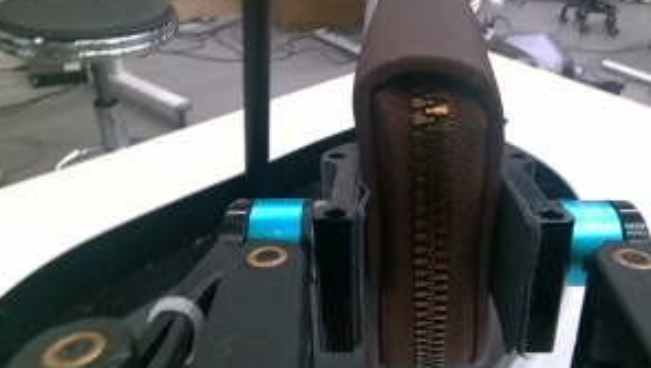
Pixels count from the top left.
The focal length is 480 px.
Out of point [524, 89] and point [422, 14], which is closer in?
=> Point [422, 14]
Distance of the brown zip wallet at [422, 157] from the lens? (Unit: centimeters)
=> 8.3 cm
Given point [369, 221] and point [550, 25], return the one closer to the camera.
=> Point [369, 221]
